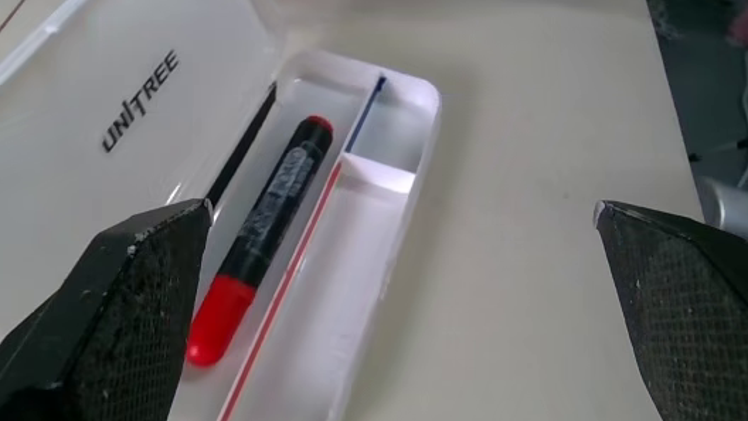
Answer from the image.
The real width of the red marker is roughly 0.7 inches.
